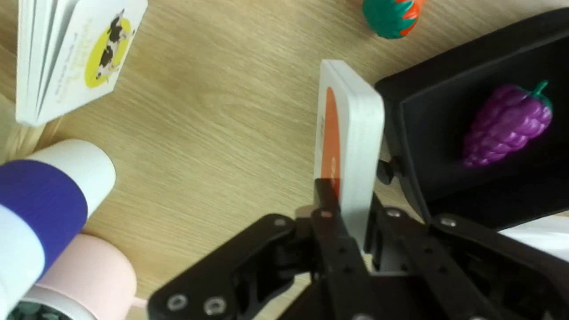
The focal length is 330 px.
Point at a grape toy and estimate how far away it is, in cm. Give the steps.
Position in the image: (506, 126)
Edges: (491, 95), (519, 149)
Span in pixels = √((519 − 491)² + (149 − 95)²) = 61 px
Real span ≈ 4.9 cm
Distance = focal length × real span ÷ span in pixels = 330 × 4.9 ÷ 61 = 26.5 cm
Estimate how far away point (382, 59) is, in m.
0.280
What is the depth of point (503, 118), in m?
0.255
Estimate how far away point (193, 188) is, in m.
0.339
